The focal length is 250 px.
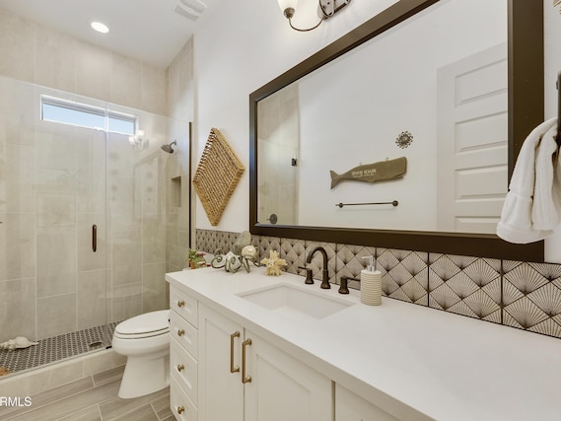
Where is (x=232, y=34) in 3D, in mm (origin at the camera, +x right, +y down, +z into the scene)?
(-381, -1377, 1952)

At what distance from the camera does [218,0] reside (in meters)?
2.08

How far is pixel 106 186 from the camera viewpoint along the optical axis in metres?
2.30

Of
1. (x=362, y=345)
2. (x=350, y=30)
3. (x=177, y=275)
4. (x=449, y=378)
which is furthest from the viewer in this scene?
(x=177, y=275)

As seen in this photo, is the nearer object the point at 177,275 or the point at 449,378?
the point at 449,378

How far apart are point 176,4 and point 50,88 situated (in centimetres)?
137

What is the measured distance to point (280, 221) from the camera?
154 cm

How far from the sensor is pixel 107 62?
104 inches

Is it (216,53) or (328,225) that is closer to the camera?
(328,225)

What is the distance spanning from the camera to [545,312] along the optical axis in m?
0.70

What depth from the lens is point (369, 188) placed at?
1129 millimetres

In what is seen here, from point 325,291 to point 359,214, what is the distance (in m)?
0.38

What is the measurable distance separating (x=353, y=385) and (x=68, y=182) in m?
2.70

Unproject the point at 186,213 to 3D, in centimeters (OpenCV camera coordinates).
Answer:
(-94, 3, 250)

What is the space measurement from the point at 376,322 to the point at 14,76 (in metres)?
3.35

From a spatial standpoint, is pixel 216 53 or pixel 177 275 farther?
pixel 216 53

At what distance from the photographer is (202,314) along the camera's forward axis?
1.08m

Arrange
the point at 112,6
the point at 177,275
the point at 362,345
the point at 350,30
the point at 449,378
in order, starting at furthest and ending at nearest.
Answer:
the point at 112,6 > the point at 177,275 > the point at 350,30 > the point at 362,345 > the point at 449,378

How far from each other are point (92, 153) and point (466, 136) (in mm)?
2773

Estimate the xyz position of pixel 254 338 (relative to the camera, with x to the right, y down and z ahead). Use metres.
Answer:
(-0.08, 0.41, 0.80)

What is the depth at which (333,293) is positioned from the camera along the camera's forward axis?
1093mm

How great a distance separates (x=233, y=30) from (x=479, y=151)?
1.93 meters

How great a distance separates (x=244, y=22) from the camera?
183 cm
